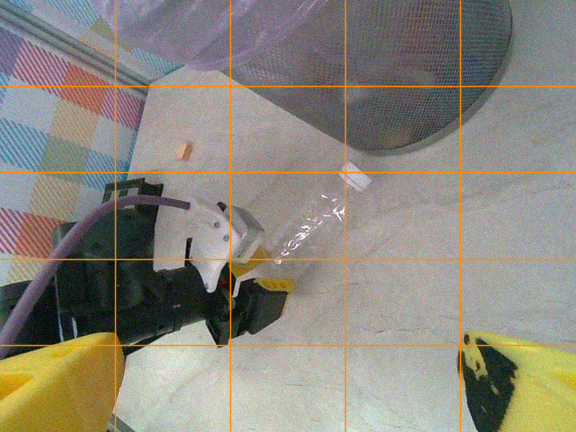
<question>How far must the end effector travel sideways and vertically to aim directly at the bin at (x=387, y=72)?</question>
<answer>right: 2.8 inches, up: 2.1 inches</answer>
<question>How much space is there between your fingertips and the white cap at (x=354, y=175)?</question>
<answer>~12.7 inches</answer>
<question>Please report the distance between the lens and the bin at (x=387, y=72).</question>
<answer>~9.9 inches</answer>
